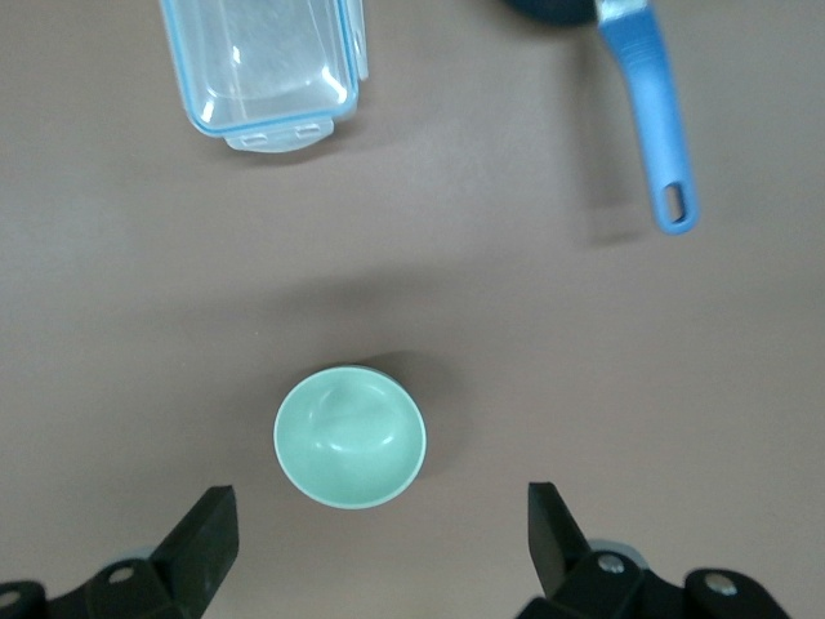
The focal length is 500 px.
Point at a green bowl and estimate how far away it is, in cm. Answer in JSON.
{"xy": [349, 437], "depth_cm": 48.5}
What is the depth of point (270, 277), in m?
0.465
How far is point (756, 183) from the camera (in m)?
0.440
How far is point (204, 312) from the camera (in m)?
0.470
